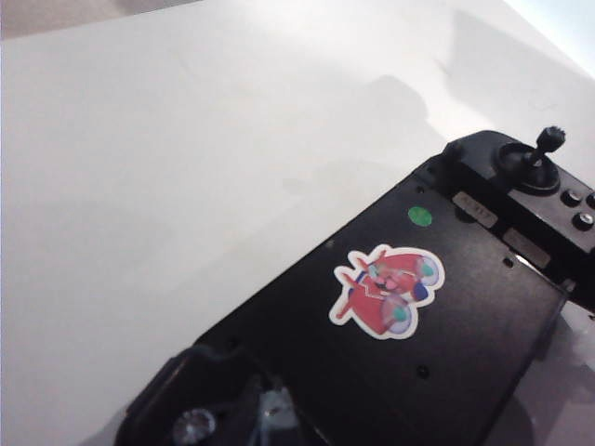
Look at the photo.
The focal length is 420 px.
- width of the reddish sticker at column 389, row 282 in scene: 34 millimeters.
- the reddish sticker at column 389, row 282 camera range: 154 millimeters.
